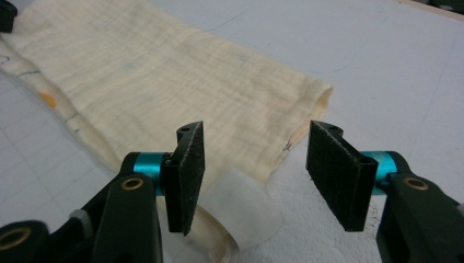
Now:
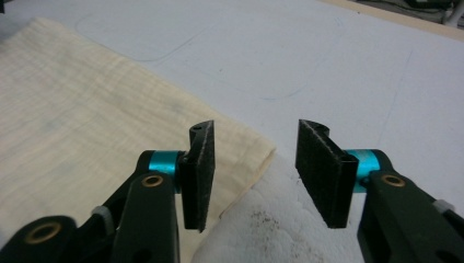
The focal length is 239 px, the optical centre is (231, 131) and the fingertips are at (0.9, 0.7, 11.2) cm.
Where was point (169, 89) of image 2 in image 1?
[234, 45]
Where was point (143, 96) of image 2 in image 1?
[212, 47]
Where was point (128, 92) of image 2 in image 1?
[197, 43]
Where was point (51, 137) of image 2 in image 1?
[132, 74]
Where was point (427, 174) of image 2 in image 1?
out of view
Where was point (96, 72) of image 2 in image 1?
[167, 24]
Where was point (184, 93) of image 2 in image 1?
[248, 49]
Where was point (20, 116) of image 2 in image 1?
[104, 57]
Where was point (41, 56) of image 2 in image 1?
[113, 7]
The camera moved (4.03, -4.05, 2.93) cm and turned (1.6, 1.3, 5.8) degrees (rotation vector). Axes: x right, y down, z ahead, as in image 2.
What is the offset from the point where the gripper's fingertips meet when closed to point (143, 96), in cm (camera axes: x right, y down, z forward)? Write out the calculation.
In image 1: (212, 47)
Lens distortion: small
Without the rotation = (212, 47) rotated by (-1.6, -1.3, -5.8) degrees = (199, 57)
Disparity in x = 199 − 143 = 56 px
Pixels from centre = 199 − 231 = -32 px
Depth = (focal length × move right − pixels from centre × move ahead) / disparity = (239 × 4.03 − (-32) × 2.93) / 56 = (963.17 − (-93.76)) / 56 = 1056.93 / 56 = 18.9 cm
Right of the camera = (x − centre x) × depth / focal length = (143 − 231) × 18.9 / 239 = -7.0 cm
Down from the camera = (y − centre y) × depth / focal length = (96 − 131) × 18.9 / 239 = -2.8 cm
Offset = (right, down, depth) − fingertips = (-7.0, -2.8, 18.9) − (0.9, 0.7, 11.2) = (-7.9, -3.5, 7.7) cm
Would the fingertips close on that exact spot? no
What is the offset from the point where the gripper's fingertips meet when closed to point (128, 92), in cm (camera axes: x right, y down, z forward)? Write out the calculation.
In image 1: (197, 43)
Lens distortion: small
Without the rotation = (197, 43) rotated by (-1.6, -1.3, -5.8) degrees = (183, 54)
Disparity in x = 183 − 128 = 55 px
Pixels from centre = 183 − 231 = -48 px
Depth = (focal length × move right − pixels from centre × move ahead) / disparity = (239 × 4.03 − (-48) × 2.93) / 55 = (963.17 − (-140.64)) / 55 = 1103.81 / 55 = 20.1 cm
Right of the camera = (x − centre x) × depth / focal length = (128 − 231) × 20.1 / 239 = -8.7 cm
Down from the camera = (y − centre y) × depth / focal length = (92 − 131) × 20.1 / 239 = -3.3 cm
Offset = (right, down, depth) − fingertips = (-8.7, -3.3, 20.1) − (0.9, 0.7, 11.2) = (-9.6, -4.0, 8.9) cm
Would the fingertips close on that exact spot? no
